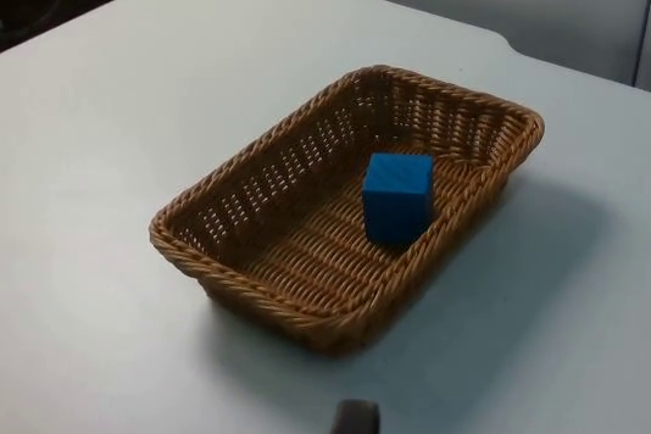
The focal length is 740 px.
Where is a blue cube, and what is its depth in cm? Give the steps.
Position in the image: (399, 195)
Edge pixels: (397, 154), (397, 248)
Size in the image = 248 - 154 = 94 px
Actual size ≈ 7.5 cm
Depth = focal length * actual size / size in the image = 740 * 7.5 / 94 = 59.0 cm
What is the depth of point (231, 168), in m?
0.595
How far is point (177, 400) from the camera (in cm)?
50.8
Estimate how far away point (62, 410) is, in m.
0.508
